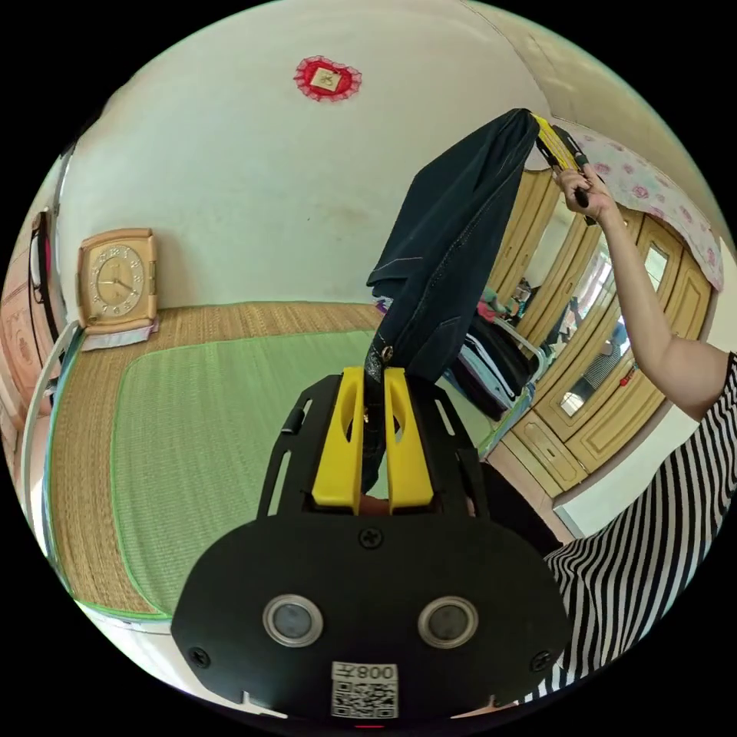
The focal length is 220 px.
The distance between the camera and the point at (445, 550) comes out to 4.4 cm.
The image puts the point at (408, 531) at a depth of 4.9 cm.
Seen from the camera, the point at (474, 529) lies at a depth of 4.7 cm.
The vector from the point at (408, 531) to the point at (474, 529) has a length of 1.9 cm.
